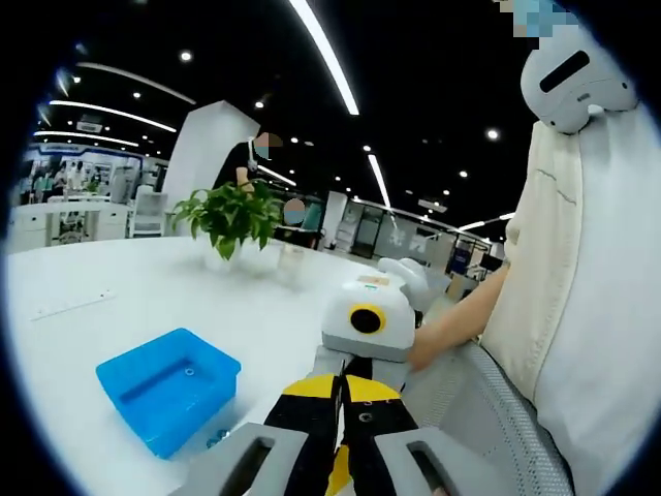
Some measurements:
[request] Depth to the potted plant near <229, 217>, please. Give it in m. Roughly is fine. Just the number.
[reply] 0.54
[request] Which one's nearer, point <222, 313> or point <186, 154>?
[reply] point <222, 313>
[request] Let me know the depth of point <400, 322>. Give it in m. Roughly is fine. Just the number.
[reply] 0.15
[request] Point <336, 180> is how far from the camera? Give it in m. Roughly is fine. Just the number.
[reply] 4.94
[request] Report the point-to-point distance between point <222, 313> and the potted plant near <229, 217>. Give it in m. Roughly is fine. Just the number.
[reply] 0.28
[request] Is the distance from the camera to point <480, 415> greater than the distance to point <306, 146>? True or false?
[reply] False
